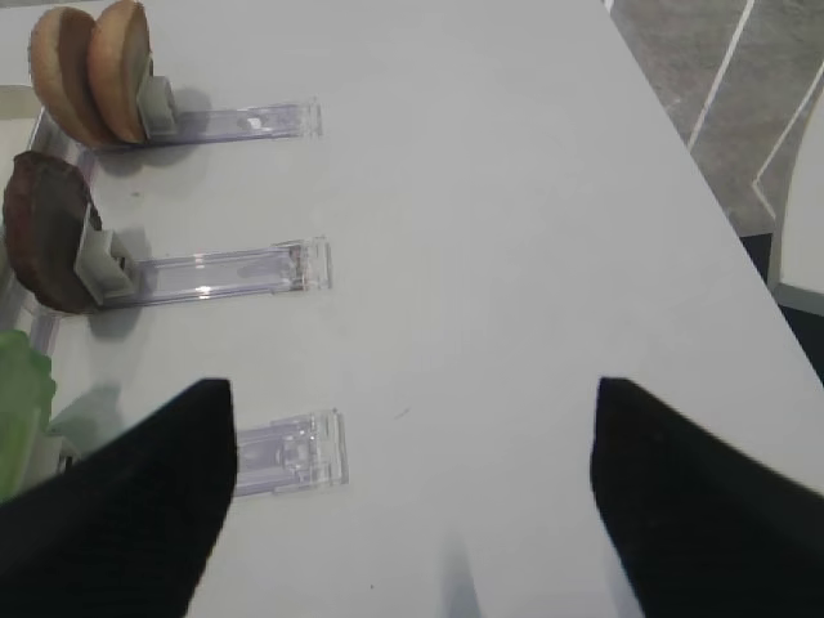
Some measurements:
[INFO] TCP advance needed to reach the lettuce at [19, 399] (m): 0.141
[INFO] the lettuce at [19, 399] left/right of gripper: left
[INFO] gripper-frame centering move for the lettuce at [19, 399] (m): 0.175 to the left; 0.081 down
